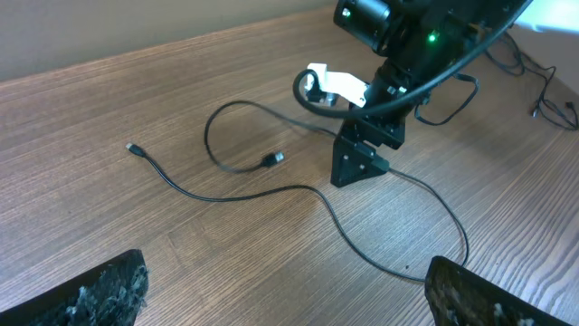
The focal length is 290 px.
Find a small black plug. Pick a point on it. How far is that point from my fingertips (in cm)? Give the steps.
Where the fingertips would meet: pixel (286, 267), depth ≈ 9.5 cm
Small black plug: pixel (274, 158), depth ≈ 41.0 cm
Forward = object depth - fingertip depth = 41.0 - 9.5 = 31.5 cm
Right of the fingertips ≈ -2.0 cm
Down from the fingertips ≈ -4.2 cm
Distance = √(forward² + right² + down²) = √(31.5² + (-2.0)² + (-4.2)²) = 31.8 cm
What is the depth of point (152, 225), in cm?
32.9
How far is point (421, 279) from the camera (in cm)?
37.8
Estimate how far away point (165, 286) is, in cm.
30.2
